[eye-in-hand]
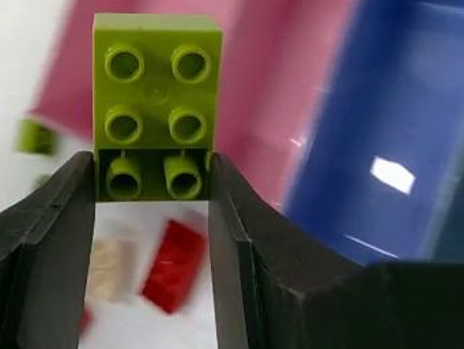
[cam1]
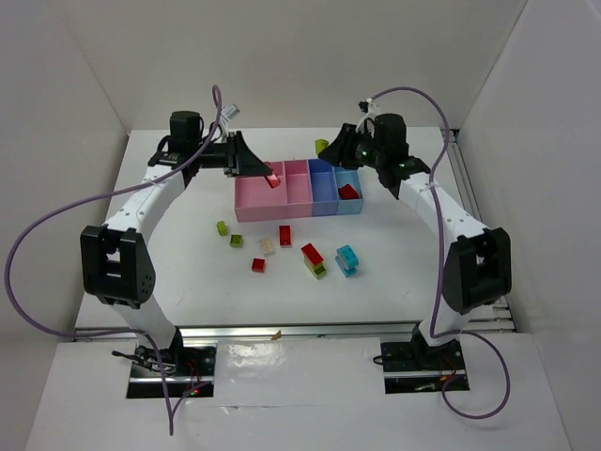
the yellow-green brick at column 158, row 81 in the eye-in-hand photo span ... 0.049 meters
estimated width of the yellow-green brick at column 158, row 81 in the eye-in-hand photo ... 0.031 meters
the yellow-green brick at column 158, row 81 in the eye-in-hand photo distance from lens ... 0.132 meters
